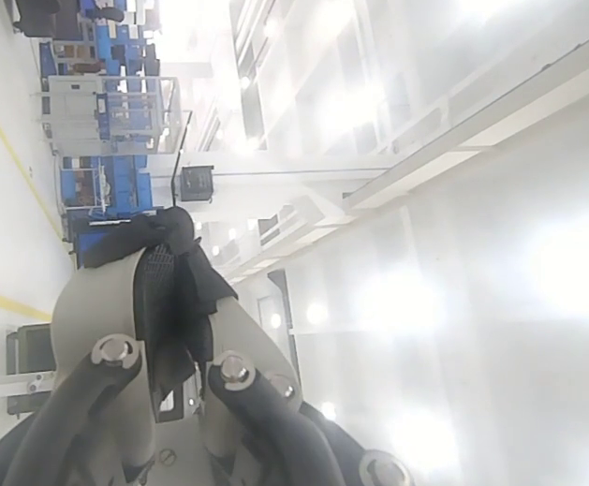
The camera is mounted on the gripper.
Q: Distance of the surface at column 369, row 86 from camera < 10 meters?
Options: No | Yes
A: Yes
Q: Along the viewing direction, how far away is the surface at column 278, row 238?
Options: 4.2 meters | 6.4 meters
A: 6.4 meters
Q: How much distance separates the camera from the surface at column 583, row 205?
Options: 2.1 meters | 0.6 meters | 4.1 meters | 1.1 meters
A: 4.1 meters
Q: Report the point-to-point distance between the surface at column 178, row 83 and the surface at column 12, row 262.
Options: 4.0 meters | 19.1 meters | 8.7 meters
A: 4.0 meters
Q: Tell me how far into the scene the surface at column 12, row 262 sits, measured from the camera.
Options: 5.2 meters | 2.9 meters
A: 2.9 meters
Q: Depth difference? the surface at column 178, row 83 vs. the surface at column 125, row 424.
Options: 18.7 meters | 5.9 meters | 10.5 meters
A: 5.9 meters
